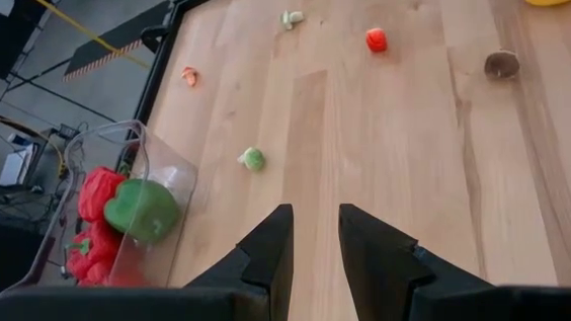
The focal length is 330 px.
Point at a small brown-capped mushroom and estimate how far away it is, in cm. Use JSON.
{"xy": [501, 63], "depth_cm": 29.6}
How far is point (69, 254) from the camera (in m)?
0.395
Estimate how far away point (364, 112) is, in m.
0.371
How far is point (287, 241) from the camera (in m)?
0.081
